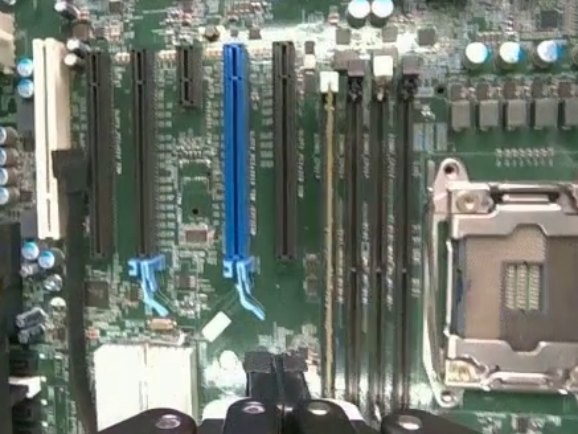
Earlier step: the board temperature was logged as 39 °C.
<question>Taking depth into account, what's the distance between pixel (406, 131) and pixel (50, 40)?</question>
<answer>15.5 cm.</answer>
<question>Is the CPU socket at pixel (523, 283) in excess of 30 cm from the lens? True or false?</question>
<answer>False.</answer>
<question>need distance the CPU socket at pixel (523, 283) to pixel (54, 412)</question>
<answer>21.8 cm.</answer>
<question>Estimate how far pixel (537, 344) lies from the motherboard at pixel (204, 217) in the physical scene.</question>
<answer>14.7 cm.</answer>
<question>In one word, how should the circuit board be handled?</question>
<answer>Gently</answer>
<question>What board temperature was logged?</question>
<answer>The logged board temperature was 39 °C.</answer>
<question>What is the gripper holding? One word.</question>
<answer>Nothing</answer>
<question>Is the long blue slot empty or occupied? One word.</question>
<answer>Empty</answer>
